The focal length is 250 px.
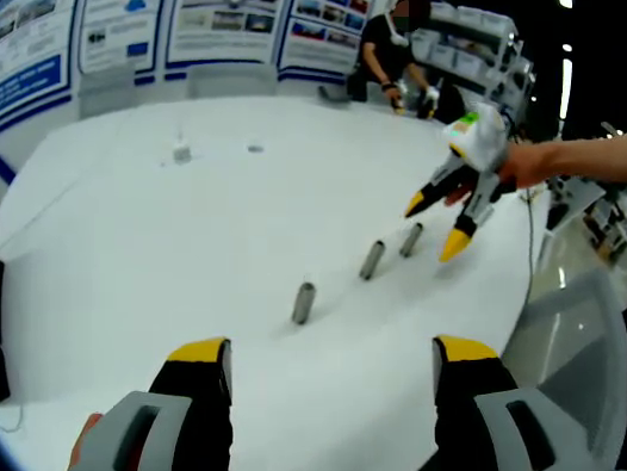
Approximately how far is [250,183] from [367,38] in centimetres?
153.0

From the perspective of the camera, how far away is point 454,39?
7.986ft

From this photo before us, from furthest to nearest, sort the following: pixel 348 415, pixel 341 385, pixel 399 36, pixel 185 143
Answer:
pixel 399 36 → pixel 185 143 → pixel 341 385 → pixel 348 415

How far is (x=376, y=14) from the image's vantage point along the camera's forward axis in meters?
1.929

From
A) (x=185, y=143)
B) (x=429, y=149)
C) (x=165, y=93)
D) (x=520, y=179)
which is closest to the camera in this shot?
(x=520, y=179)

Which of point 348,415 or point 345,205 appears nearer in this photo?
point 348,415

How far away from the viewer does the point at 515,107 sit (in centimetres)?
213.5

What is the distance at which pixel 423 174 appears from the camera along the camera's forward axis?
0.628 metres

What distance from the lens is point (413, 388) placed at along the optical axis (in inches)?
8.15

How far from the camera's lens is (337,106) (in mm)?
1093

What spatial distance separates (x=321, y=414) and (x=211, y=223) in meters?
0.274

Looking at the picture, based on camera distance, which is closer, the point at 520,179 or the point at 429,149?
the point at 520,179

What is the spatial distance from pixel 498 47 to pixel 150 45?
315.3cm

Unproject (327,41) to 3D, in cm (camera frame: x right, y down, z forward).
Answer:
(10.7, -191.8, 196.7)

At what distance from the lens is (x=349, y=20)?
6.164ft

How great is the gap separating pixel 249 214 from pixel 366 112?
1.009 metres

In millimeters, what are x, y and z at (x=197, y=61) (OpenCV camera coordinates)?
(-962, -1372, 1520)

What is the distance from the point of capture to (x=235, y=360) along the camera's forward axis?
0.677 ft

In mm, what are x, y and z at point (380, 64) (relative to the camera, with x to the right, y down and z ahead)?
(425, -1103, 1329)

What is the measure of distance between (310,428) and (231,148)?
538 millimetres

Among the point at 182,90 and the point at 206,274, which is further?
the point at 182,90

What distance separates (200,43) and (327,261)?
82.76 inches

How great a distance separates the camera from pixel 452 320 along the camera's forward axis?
0.914 ft
